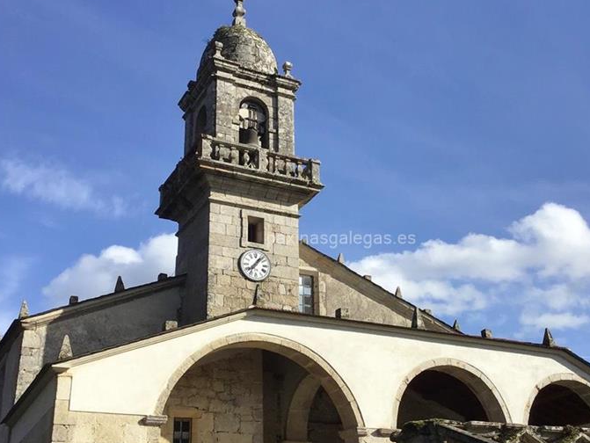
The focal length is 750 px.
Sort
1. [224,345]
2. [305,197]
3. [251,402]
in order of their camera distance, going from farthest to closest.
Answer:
[305,197]
[251,402]
[224,345]

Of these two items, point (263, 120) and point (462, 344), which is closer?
point (462, 344)

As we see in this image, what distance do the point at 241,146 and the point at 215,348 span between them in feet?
23.6

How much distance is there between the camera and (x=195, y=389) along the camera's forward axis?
16.7 metres

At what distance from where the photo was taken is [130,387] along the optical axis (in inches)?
528

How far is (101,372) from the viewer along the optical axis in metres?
13.3

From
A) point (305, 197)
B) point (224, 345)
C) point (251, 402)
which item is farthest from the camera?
point (305, 197)

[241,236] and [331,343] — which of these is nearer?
[331,343]

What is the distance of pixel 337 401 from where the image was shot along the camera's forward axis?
1488 centimetres

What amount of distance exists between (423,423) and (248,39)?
640 inches

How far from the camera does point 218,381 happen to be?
55.8 feet

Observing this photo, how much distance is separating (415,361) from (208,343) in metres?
4.39

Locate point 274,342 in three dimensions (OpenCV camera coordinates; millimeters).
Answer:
(-390, 2358, 14672)

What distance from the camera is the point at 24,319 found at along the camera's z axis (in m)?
18.9

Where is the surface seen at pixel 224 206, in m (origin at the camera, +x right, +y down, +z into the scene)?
(-1.78, -0.39, 19.36)

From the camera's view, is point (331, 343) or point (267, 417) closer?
point (331, 343)

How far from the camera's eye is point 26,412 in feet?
51.6

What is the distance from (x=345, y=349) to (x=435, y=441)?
7092 millimetres

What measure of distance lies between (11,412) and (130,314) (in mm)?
3746

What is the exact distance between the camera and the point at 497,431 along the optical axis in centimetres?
978

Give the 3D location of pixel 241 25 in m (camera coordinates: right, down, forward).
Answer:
(-1.61, -5.91, 23.07)

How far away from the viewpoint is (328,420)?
1896 cm

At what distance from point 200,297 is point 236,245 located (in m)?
1.58
